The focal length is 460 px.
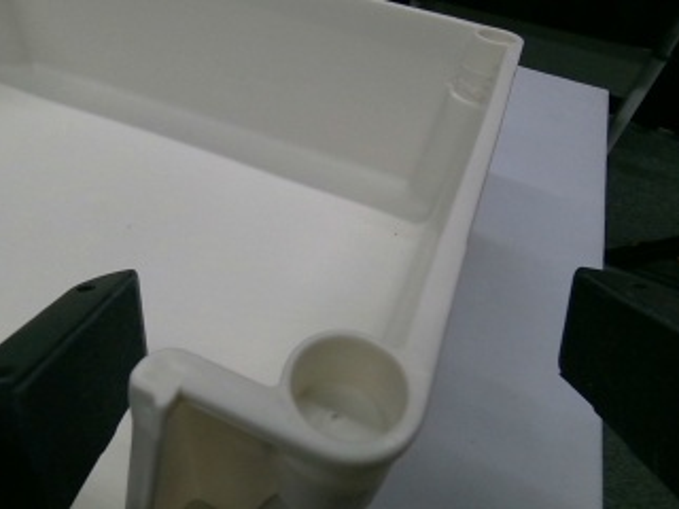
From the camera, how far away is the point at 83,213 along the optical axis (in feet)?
0.625

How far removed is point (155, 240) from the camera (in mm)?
186

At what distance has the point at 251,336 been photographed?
0.162 metres

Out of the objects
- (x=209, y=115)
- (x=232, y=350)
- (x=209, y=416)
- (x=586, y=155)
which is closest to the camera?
(x=209, y=416)

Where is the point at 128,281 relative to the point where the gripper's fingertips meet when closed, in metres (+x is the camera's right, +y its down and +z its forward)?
(-0.039, -0.002, -0.033)

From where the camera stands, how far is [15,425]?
0.176 feet

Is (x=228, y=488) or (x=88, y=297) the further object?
(x=228, y=488)

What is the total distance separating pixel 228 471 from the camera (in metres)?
0.095

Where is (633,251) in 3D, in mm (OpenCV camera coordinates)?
(789, -8, 1287)

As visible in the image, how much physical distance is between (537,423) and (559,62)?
1.813 m

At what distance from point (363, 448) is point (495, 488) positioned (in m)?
0.105

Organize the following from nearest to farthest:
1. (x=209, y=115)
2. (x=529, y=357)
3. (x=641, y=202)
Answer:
(x=529, y=357)
(x=209, y=115)
(x=641, y=202)

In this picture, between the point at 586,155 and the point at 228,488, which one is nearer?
the point at 228,488

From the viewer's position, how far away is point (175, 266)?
0.584 ft

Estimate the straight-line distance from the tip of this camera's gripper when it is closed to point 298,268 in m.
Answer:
0.078

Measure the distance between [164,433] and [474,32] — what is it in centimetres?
18.9

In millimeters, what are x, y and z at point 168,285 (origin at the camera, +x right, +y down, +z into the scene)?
(-65, 12, 171)

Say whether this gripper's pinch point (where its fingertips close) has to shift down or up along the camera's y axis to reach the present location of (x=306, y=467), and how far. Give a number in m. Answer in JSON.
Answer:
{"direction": "down", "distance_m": 0.021}

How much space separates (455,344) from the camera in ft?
0.578

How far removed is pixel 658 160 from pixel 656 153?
0.179 feet

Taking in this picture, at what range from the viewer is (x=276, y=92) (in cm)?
23.8

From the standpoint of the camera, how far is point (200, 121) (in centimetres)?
25.8

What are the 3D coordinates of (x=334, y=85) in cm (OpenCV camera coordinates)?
(-0.3, -8.2, 22.5)

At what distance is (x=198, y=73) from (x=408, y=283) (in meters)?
0.163

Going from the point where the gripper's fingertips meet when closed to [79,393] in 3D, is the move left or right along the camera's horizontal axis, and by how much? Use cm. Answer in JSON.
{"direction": "left", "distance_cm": 4.0}

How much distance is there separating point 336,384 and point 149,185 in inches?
6.89
